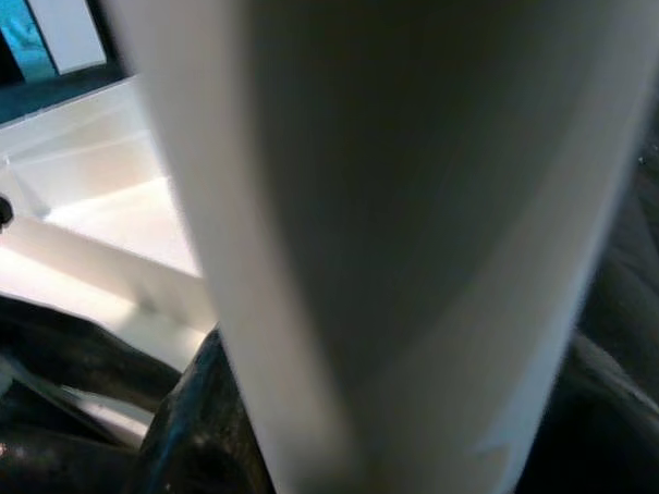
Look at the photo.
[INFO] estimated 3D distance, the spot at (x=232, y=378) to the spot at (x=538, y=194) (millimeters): 51
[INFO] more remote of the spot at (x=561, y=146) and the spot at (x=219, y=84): spot at (x=561, y=146)
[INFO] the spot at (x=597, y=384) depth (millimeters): 62
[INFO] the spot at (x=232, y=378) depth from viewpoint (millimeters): 63
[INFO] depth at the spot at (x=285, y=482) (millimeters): 62
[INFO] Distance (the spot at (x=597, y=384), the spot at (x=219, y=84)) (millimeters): 64
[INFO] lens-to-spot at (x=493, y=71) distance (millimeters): 47
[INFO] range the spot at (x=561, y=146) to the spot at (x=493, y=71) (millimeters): 36
